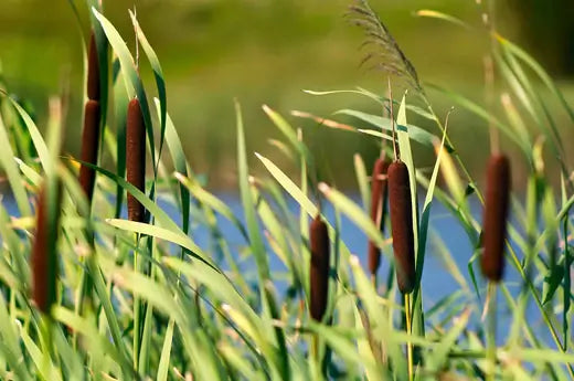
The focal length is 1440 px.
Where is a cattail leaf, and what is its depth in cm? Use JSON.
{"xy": [248, 201], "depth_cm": 201.5}
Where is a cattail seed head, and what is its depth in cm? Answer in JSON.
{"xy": [402, 225], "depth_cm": 178.1}
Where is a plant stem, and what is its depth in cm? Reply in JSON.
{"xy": [408, 331], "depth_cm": 186.8}
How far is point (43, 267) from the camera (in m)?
1.448
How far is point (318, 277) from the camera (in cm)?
170.5
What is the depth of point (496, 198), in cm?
154.1
